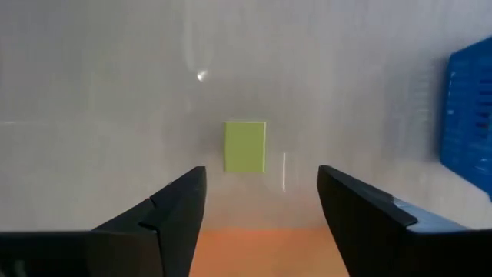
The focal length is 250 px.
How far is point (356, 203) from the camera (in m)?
0.076
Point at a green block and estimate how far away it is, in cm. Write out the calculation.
Position in the image: (245, 146)
Edges: (244, 171), (245, 120)
Span in the image = √((245 - 244)² + (171 - 120)²) = 51 px
Real span ≈ 3.8 cm
Depth = focal length × real span / span in the image = 250 × 3.8 / 51 = 18.6 cm
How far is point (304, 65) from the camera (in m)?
0.189
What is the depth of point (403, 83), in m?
0.196
